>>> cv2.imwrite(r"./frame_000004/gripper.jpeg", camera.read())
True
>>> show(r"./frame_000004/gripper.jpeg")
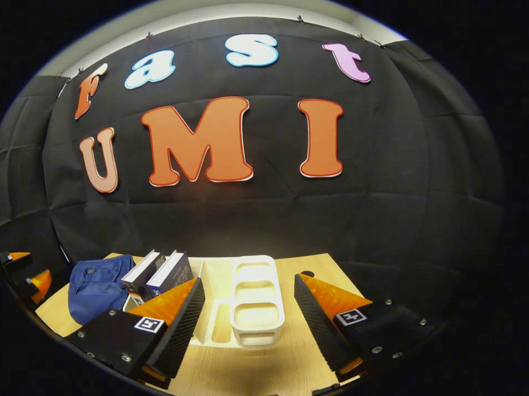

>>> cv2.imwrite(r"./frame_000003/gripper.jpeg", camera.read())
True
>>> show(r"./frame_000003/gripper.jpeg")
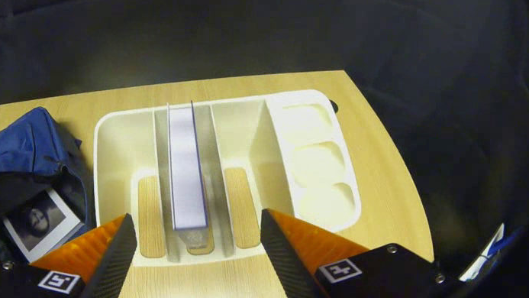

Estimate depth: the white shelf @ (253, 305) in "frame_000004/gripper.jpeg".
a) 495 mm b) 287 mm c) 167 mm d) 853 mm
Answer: b) 287 mm
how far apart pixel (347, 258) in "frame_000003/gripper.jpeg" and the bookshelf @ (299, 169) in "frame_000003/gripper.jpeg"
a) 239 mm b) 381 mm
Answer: a) 239 mm
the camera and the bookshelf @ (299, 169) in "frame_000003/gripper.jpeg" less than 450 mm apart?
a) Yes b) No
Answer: a) Yes
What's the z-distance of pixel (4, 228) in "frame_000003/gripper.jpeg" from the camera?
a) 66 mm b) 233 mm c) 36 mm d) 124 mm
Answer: b) 233 mm
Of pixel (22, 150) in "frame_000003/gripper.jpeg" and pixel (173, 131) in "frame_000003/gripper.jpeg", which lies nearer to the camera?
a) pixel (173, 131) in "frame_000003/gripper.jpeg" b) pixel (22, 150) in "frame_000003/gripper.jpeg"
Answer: a) pixel (173, 131) in "frame_000003/gripper.jpeg"
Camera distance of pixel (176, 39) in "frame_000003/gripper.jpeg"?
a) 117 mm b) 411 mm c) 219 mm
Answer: b) 411 mm
